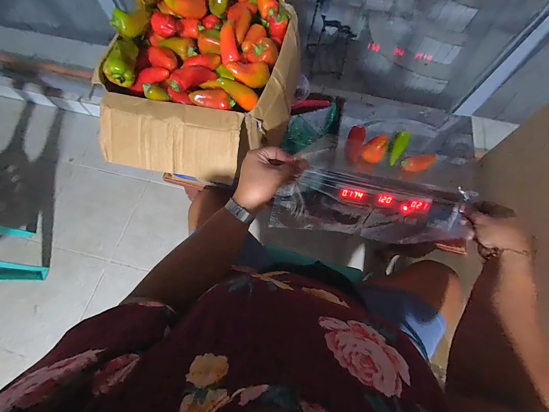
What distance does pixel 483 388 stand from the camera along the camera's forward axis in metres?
0.301

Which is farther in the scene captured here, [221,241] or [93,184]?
[93,184]

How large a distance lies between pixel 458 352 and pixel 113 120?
0.652 m

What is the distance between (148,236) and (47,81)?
1.029m

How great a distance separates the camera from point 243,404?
159 mm

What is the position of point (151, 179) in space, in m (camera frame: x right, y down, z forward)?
(-0.612, -0.131, 1.172)

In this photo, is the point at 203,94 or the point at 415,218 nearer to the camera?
the point at 203,94

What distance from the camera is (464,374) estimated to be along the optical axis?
12.73 inches

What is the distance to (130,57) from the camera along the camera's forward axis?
41.5cm

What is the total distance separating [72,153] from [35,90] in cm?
46.7

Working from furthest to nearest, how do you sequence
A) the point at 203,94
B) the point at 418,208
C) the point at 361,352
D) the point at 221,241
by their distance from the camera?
the point at 418,208 → the point at 203,94 → the point at 221,241 → the point at 361,352

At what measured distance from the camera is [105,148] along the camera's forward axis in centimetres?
42.1

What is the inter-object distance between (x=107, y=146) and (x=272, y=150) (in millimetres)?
301

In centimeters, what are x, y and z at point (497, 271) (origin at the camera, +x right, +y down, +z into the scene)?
(31.8, 9.4, 33.5)

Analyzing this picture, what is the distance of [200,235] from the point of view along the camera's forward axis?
13.39 inches

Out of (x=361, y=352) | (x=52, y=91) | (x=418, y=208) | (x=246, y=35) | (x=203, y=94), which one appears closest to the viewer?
(x=361, y=352)

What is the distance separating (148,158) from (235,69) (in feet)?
0.699

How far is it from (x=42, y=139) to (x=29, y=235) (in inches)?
21.09

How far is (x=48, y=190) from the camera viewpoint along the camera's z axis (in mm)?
1235

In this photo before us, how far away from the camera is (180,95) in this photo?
1.313ft

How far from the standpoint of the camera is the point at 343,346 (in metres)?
0.219

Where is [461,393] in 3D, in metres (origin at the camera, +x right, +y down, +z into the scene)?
(0.253, 0.254, 0.319)

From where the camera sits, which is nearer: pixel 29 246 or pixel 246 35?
pixel 246 35
